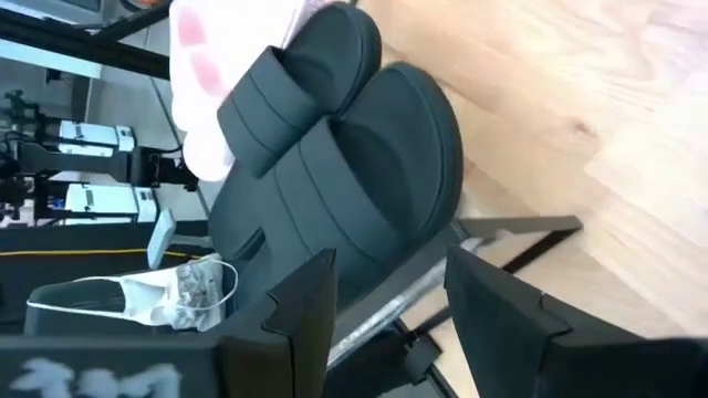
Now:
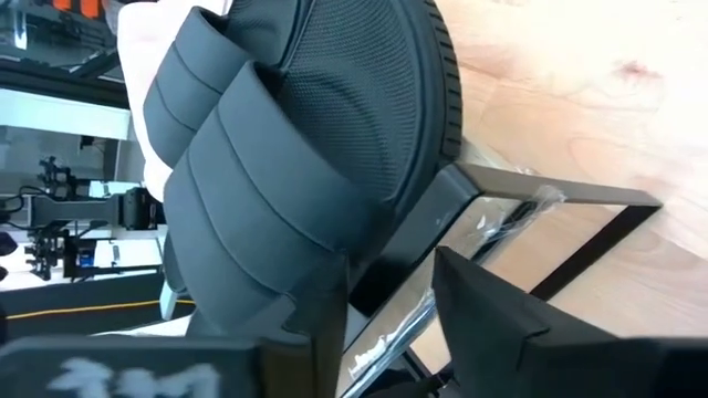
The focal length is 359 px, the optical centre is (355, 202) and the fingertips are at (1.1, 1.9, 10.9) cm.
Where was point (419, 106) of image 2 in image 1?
[439, 173]
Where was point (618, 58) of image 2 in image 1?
[572, 116]
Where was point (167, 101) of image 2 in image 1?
[249, 124]
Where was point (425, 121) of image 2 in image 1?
[442, 185]
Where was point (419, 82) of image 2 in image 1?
[440, 155]
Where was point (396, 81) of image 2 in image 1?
[423, 149]
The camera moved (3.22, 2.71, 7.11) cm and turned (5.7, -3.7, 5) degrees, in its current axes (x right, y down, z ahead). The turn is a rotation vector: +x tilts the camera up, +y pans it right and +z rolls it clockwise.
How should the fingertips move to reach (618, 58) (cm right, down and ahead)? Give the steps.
In image 1: (572, 116)
Lens distortion: small
Without the rotation = (572, 116) rotated by (-5.7, 3.7, -5) degrees = (593, 130)
Shift in y = 130 - 58 = 72 px
Pixels from centre = 130 - 202 = -72 px
Depth = (focal length * move down - pixels from centre * move ahead) / shift = (359 * 2.71 - (-72) * 7.11) / 72 = (972.89 - (-511.92)) / 72 = 1484.81 / 72 = 20.6 cm
Right of the camera ~ 15.3 cm
Down from the camera ~ -8.4 cm
Offset = (right, down, depth) - fingertips = (15.3, -8.4, 20.6) - (1.1, 1.9, 10.9) = (14.2, -10.3, 9.7) cm
If I closed now, would that point be between the fingertips? no
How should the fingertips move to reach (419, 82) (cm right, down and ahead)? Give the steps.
In image 1: (440, 155)
Lens distortion: small
Without the rotation = (440, 155) rotated by (-5.7, 3.7, -5) degrees = (461, 182)
Shift in y = 182 - 82 = 100 px
Pixels from centre = 182 - 202 = -20 px
Depth = (focal length * move down - pixels from centre * move ahead) / shift = (359 * 2.71 - (-20) * 7.11) / 100 = (972.89 - (-142.2)) / 100 = 1115.09 / 100 = 11.2 cm
Right of the camera = (x - centre x) * depth / focal length = (419 - 355) * 11.2 / 359 = 2.0 cm
Down from the camera = (y - centre y) * depth / focal length = (82 - 202) * 11.2 / 359 = -3.7 cm
Offset = (right, down, depth) - fingertips = (2.0, -3.7, 11.2) - (1.1, 1.9, 10.9) = (0.9, -5.6, 0.3) cm
If I closed now, would that point be between the fingertips? no
